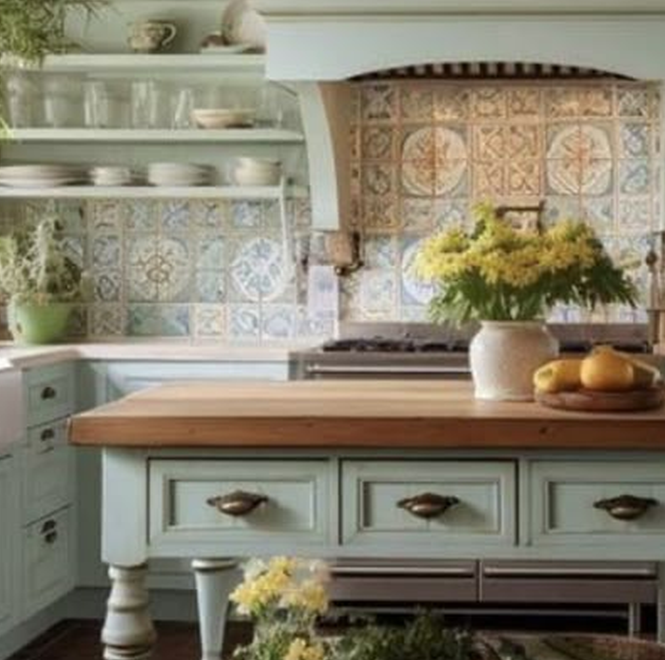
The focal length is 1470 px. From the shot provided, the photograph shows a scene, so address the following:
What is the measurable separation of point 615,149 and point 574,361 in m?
2.72

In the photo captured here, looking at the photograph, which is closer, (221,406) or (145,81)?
(221,406)

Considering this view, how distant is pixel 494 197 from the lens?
18.7ft

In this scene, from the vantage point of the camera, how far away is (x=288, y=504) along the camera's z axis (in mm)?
2932

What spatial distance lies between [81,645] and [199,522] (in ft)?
7.29

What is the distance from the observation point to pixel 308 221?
578 cm

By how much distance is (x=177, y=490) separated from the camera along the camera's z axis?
297 cm

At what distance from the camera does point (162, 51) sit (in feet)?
18.8

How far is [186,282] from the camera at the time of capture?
5867 millimetres

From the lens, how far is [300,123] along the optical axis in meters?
5.75

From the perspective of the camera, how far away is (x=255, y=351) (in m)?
5.21

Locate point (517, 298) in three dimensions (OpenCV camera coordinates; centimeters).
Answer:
(40, -7, 315)

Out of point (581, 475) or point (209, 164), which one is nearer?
point (581, 475)

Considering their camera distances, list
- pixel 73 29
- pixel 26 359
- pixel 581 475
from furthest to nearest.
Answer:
pixel 73 29
pixel 26 359
pixel 581 475

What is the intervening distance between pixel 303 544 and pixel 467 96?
3.12 meters

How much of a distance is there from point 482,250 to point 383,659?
0.90 meters

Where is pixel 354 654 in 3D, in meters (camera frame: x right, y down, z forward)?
(0.05, 0.69, 3.12)

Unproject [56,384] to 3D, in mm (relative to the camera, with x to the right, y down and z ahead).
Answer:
(-940, 186, 5092)

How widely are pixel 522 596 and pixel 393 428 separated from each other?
7.03 feet

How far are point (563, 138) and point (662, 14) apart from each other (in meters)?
0.82

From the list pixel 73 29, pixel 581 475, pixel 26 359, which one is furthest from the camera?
pixel 73 29

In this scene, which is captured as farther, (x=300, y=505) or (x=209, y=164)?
(x=209, y=164)

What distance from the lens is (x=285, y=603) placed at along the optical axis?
3329 mm
